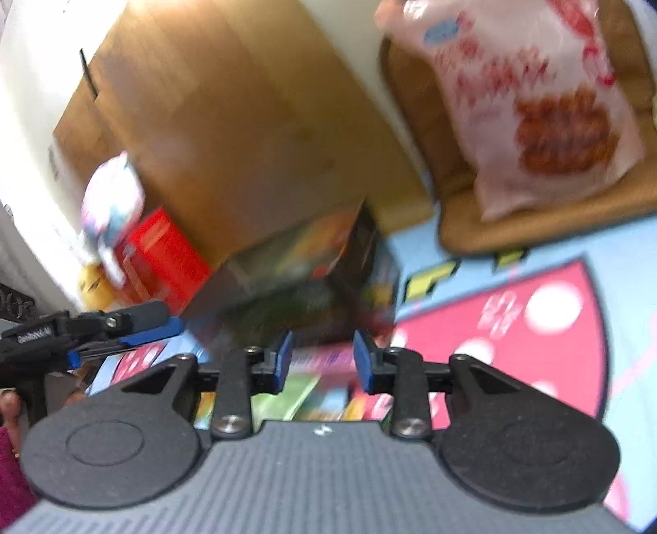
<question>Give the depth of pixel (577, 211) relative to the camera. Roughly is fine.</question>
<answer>18 cm</answer>
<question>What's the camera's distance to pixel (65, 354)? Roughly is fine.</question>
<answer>16 cm</answer>
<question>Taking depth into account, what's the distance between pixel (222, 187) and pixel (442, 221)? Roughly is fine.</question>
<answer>33 cm</answer>
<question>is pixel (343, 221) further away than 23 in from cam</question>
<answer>No</answer>
